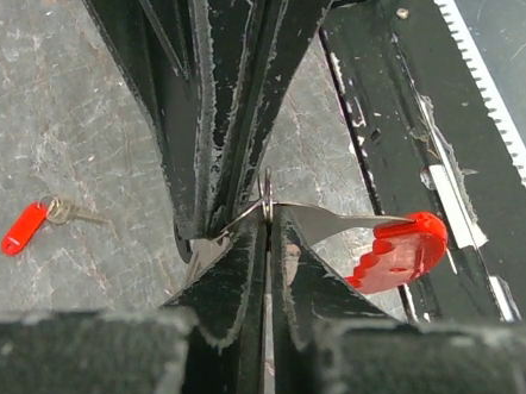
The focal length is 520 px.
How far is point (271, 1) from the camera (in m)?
0.091
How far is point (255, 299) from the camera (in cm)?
8.7
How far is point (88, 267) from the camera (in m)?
0.408
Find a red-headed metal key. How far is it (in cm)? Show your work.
Pixel: (27, 224)
Opposite edges: (4, 254), (43, 204)
Apparent size = sqrt((43 - 4)**2 + (254 - 204)**2) = 63 px
True size ~ 4.9 cm
Depth = focal length * true size / apparent size = 520 * 4.9 / 63 = 40.4 cm
